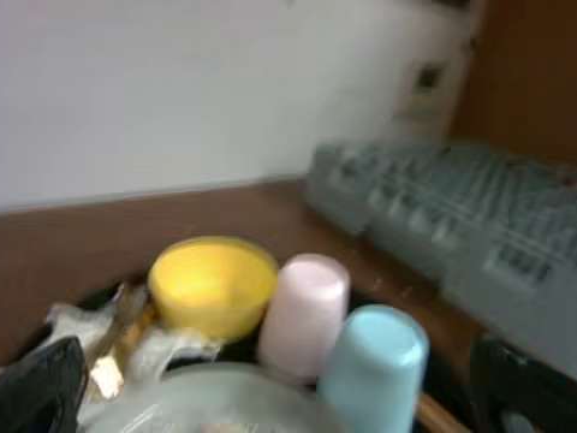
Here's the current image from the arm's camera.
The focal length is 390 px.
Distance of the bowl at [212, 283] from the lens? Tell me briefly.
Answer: The bowl at [212, 283] sits 422 millimeters from the camera.
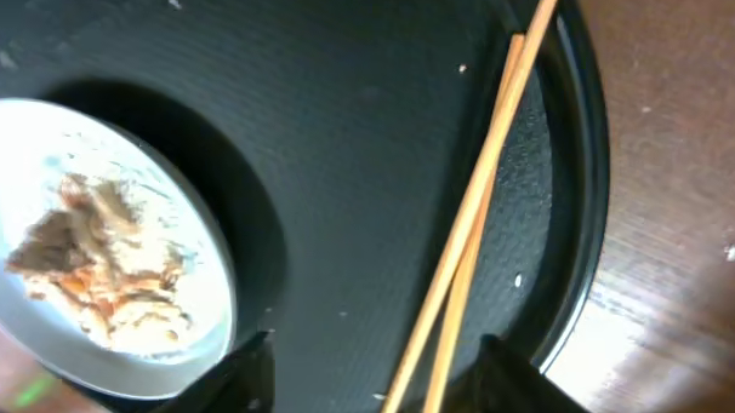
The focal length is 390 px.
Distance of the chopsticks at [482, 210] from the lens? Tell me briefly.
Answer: The chopsticks at [482, 210] sits 174 millimeters from the camera.
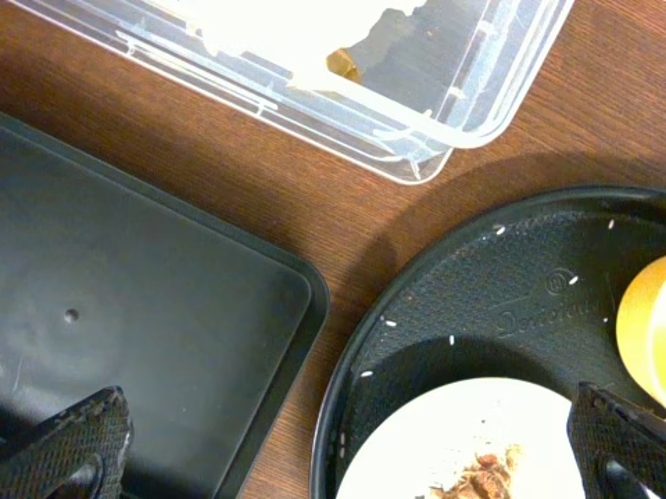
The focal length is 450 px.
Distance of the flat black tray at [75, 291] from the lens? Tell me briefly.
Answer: The flat black tray at [75, 291] sits 276 millimeters from the camera.
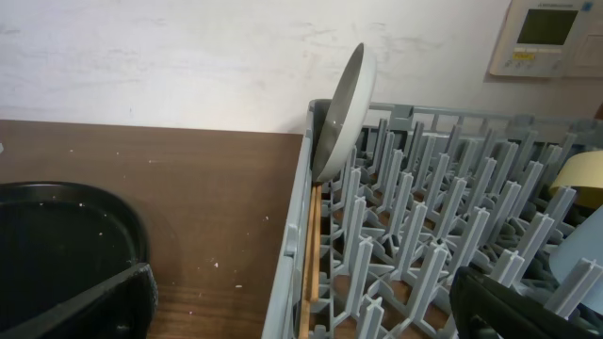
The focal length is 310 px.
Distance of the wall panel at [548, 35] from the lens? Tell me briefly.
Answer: The wall panel at [548, 35] sits 503 millimeters from the camera.
